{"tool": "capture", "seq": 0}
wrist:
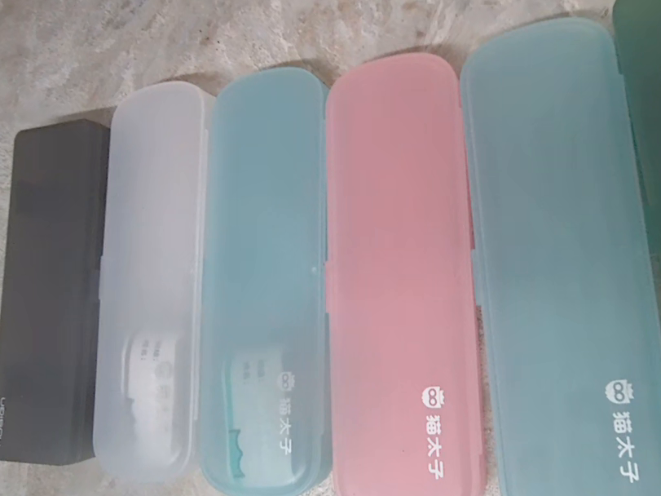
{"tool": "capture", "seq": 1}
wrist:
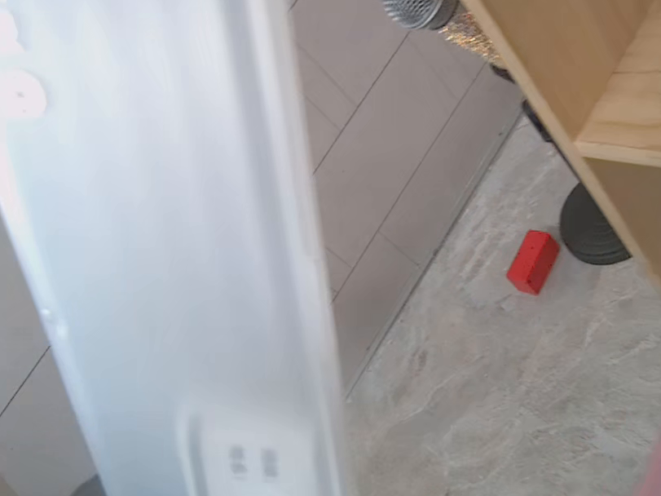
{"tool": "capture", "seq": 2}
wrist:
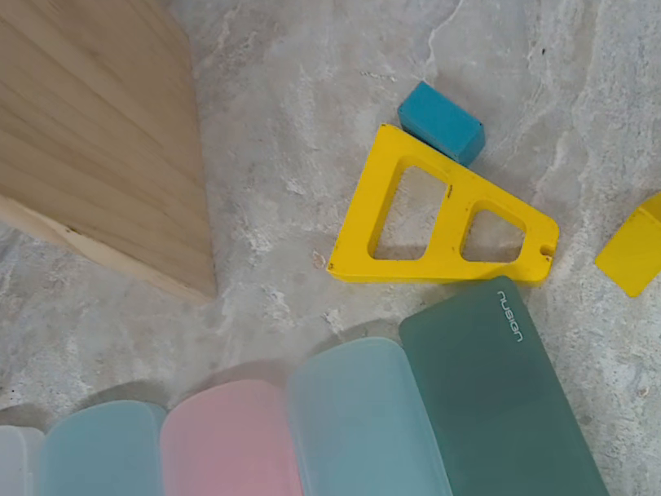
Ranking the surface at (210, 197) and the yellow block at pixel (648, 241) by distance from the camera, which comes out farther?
surface at (210, 197)
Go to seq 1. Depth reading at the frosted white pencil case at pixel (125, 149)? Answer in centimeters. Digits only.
12.7
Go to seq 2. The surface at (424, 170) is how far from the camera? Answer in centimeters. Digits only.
34.7
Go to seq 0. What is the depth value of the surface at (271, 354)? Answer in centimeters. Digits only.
31.0
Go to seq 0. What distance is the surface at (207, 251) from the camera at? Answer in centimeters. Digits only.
34.6
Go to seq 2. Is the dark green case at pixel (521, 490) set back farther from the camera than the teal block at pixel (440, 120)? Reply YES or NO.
NO
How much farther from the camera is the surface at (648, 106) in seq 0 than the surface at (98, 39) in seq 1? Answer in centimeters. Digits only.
9.9
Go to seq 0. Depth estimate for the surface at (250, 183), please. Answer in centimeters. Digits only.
32.0
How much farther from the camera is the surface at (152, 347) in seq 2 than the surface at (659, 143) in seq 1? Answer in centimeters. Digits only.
9.2
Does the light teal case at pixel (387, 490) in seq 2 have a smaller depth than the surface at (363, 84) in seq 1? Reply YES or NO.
YES
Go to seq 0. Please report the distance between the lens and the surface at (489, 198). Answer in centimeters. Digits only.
25.2
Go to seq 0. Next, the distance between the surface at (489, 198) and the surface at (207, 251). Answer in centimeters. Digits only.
17.6
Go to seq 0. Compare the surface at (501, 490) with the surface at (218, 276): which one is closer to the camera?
surface at (501, 490)
